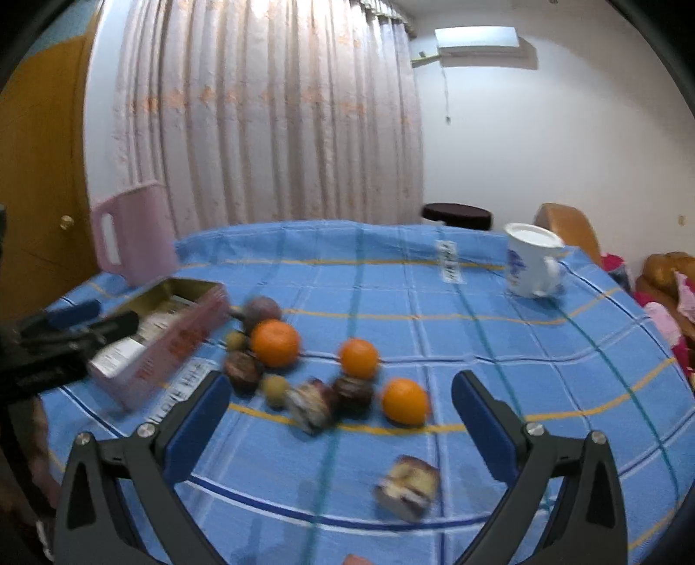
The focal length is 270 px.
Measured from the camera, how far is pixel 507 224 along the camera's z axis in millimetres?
2084

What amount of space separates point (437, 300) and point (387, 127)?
208.6 centimetres

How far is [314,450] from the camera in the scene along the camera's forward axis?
167mm

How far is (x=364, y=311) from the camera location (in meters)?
0.33

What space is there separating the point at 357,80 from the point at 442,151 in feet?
3.76

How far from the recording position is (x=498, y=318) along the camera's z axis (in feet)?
0.98

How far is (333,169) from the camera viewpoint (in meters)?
1.56

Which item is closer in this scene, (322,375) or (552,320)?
(322,375)

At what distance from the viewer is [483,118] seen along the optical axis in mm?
1768

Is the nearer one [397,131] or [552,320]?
[552,320]

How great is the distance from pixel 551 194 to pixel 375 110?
1.70 m

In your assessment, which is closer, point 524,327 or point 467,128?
point 524,327

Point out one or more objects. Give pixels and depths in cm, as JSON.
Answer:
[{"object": "white mug", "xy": [532, 260], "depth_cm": 30.9}]

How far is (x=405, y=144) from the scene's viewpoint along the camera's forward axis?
207.4cm

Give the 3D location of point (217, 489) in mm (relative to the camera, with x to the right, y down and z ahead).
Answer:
(-83, 130, 132)

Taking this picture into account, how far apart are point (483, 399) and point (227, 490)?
0.17m

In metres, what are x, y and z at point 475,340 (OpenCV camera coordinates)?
(0.150, 0.047, 0.262)

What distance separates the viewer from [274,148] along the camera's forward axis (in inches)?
49.27
